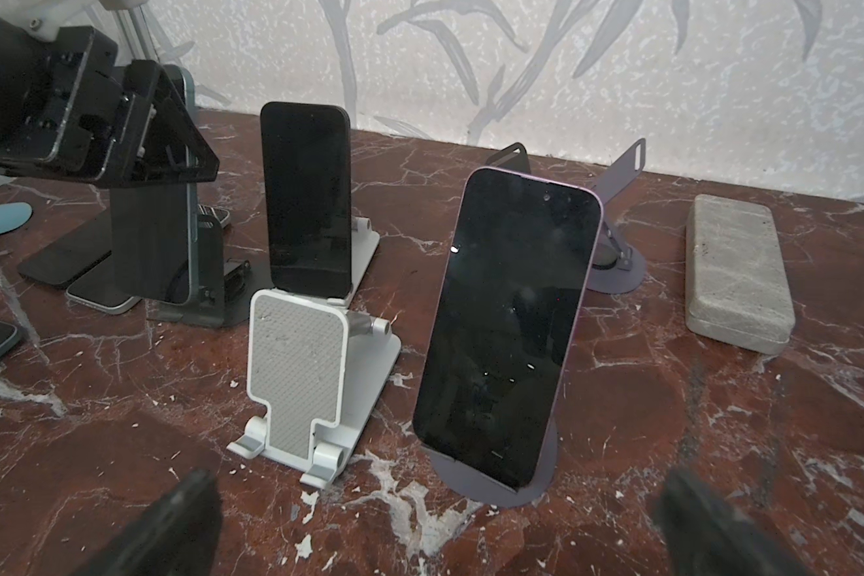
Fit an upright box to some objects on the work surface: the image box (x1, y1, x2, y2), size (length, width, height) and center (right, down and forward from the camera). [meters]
- white phone stand: [227, 290, 401, 488], [0.108, 0.068, 0.094], [-0.071, 0.039, 0.291] m

